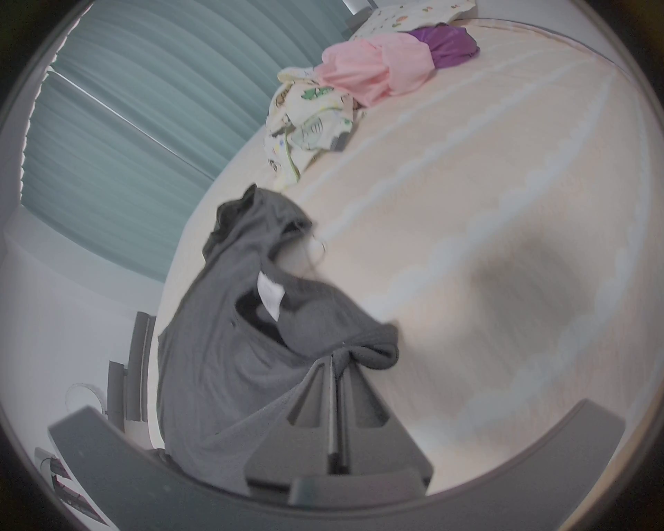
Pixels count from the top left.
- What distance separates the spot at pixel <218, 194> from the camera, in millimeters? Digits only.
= 590
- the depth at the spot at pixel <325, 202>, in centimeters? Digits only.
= 17.4
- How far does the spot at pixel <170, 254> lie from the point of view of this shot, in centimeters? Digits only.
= 166.7
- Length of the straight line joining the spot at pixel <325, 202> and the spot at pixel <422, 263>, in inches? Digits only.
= 4.5
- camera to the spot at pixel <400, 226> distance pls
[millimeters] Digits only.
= 117
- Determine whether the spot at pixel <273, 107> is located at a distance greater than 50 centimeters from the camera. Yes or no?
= No.
